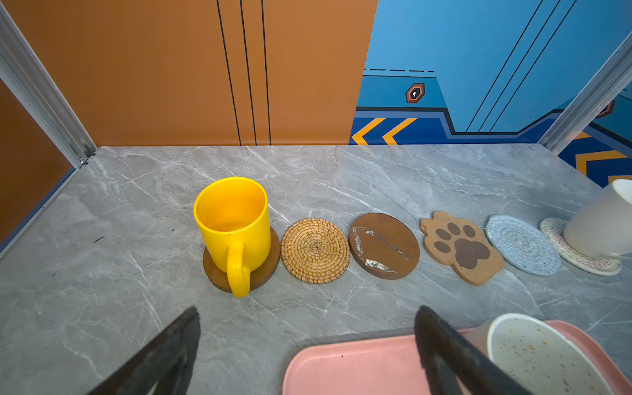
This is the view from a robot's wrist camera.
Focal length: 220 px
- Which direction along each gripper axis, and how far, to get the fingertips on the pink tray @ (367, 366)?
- Right by 6.8 centimeters / down by 18.4 centimeters / forward by 7.8 centimeters.
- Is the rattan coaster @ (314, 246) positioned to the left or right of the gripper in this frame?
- Right.
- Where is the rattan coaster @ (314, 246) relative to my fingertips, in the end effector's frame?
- Right by 1.4 centimeters / down by 13.5 centimeters / forward by 21.2 centimeters.
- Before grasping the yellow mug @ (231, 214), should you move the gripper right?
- No.
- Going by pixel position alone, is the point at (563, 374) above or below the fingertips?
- Below.
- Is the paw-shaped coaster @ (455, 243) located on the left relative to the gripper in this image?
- No.
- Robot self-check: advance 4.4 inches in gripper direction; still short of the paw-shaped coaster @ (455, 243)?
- Yes.
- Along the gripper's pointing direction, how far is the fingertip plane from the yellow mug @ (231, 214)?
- 20.2 centimeters.
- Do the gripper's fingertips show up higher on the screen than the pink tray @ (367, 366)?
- Yes.
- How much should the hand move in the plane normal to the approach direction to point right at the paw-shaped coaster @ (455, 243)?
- Right by 24.4 centimeters / down by 14.2 centimeters.
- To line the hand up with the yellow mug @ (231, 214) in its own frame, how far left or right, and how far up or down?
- Left by 10.2 centimeters / down by 7.4 centimeters.
